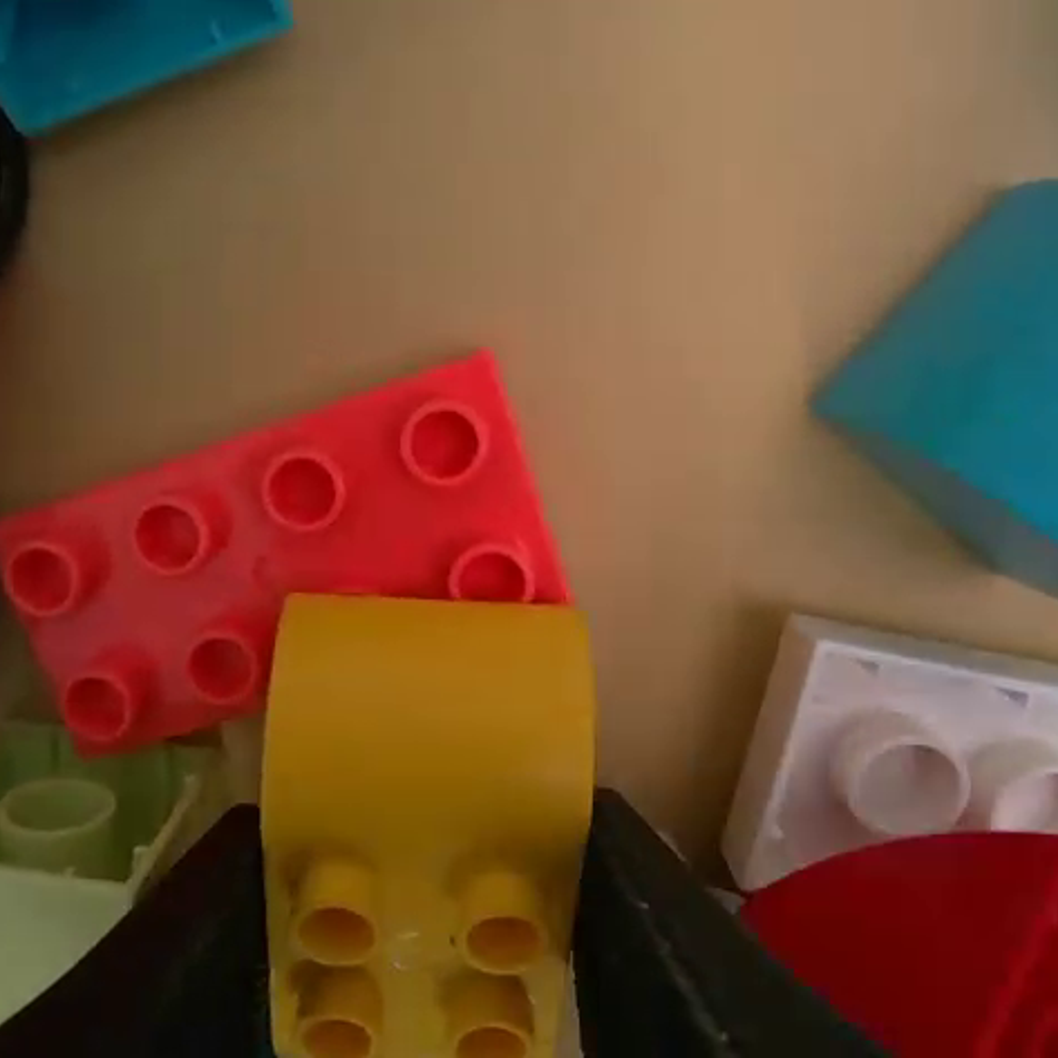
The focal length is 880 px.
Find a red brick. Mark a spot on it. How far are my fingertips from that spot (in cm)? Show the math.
Where the fingertips would meet: pixel (423, 846), depth ≈ 9.5 cm
Red brick: pixel (256, 546), depth ≈ 9.9 cm
Forward = object depth − fingertip depth = 9.9 − 9.5 = 0.4 cm
Right of the fingertips ≈ -1.9 cm
Down from the fingertips ≈ -3.2 cm
Straight-line distance = √(forward² + right² + down²) = √(0.4² + (-1.9)² + (-3.2)²) = 3.7 cm
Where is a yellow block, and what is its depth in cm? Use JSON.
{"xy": [430, 710], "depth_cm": 8.4}
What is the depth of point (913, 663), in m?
0.094
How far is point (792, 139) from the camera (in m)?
0.096
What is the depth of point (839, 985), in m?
0.082
